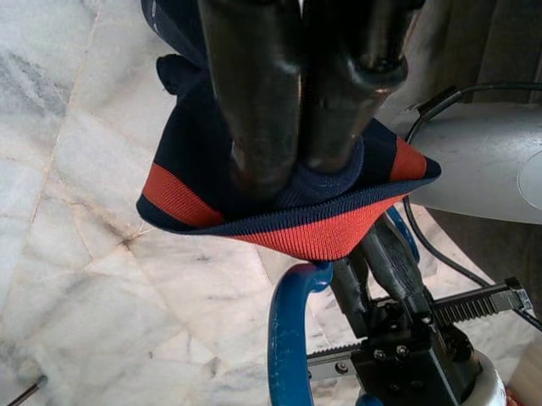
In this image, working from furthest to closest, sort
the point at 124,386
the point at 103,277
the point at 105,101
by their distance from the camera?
the point at 124,386, the point at 103,277, the point at 105,101

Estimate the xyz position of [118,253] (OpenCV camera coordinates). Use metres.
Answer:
(-0.412, 0.120, 0.907)

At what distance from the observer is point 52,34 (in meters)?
0.65

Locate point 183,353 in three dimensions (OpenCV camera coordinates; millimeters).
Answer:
(-303, 503, 1162)

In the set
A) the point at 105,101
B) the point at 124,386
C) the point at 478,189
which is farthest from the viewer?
the point at 124,386

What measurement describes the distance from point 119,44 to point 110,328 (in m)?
0.80

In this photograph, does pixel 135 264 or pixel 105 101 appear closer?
pixel 105 101

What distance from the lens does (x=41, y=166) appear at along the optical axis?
29.73 inches

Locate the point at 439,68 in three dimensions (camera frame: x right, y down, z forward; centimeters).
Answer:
(44.8, -37.5, 89.0)

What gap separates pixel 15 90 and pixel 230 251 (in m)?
0.63

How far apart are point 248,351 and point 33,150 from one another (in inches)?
37.13

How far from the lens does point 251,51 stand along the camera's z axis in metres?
0.07

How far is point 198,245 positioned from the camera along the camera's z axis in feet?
3.17

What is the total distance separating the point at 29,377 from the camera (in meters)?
1.03

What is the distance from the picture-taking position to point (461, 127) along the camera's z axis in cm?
25.6

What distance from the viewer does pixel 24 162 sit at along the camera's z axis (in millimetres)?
742

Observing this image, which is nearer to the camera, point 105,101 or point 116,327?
point 105,101

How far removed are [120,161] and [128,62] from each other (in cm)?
22.4

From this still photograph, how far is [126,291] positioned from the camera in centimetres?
97.1

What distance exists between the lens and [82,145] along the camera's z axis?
758mm

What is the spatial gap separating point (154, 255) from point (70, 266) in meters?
0.21

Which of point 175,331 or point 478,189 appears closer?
point 478,189

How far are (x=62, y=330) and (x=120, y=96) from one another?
70.8 cm
